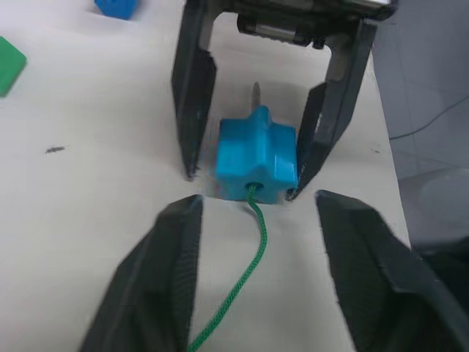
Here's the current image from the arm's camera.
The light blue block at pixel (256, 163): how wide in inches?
1.3 inches
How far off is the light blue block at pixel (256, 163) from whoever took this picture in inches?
4.2 inches
